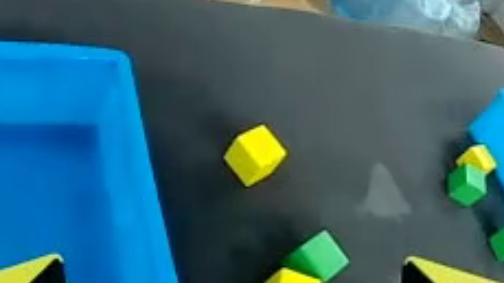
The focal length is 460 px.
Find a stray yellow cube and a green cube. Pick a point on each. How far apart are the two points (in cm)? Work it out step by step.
Stray yellow cube: pixel (257, 152), depth ≈ 34.1 cm
Green cube: pixel (321, 259), depth ≈ 29.6 cm
Difference in the image plane ≈ 8.1 cm
Depth difference = 34.1 − 29.6 = 4.5 cm
Distance = √(difference in the image plane² + depth difference²) = √(8.1² + 4.5²) = 9.3 cm
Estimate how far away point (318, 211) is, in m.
0.363
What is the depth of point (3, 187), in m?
0.269
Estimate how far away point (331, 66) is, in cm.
50.7
